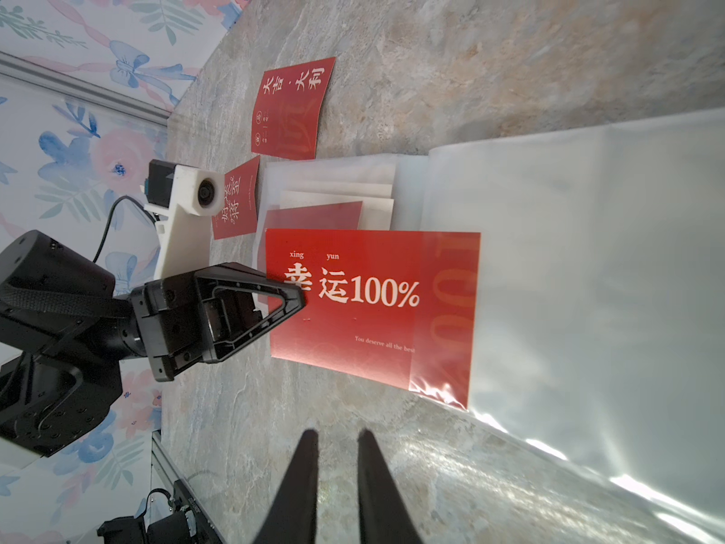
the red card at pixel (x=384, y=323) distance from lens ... 20 centimeters.
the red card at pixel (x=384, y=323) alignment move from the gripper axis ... Right: 3 centimeters, down: 3 centimeters.
